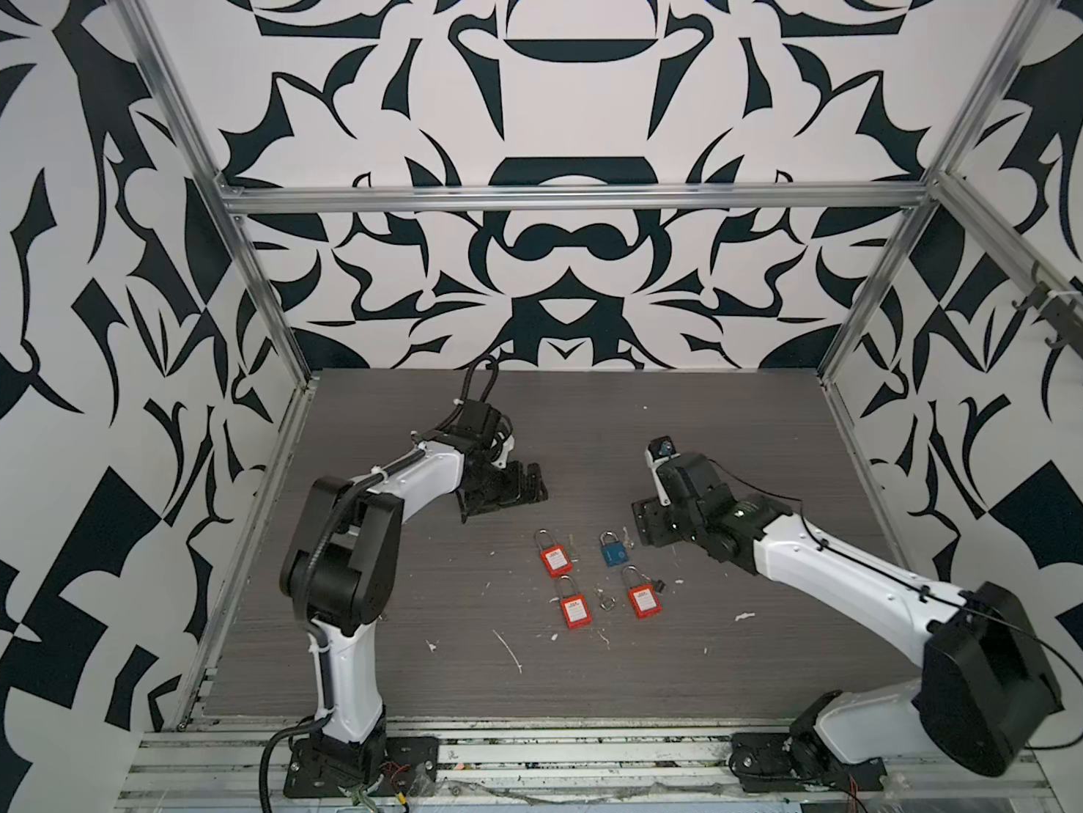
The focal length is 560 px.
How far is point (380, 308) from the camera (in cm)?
115.7
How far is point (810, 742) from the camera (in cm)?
66.6
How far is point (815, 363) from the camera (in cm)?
129.0
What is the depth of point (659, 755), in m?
0.767
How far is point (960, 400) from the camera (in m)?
0.895
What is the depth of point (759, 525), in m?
0.595
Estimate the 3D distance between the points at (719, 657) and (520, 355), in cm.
74.2
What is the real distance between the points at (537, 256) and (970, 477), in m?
0.825
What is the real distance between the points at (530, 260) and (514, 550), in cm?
55.2
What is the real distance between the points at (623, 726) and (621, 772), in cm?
6.5
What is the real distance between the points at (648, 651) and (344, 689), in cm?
46.5
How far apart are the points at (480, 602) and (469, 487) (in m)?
0.210
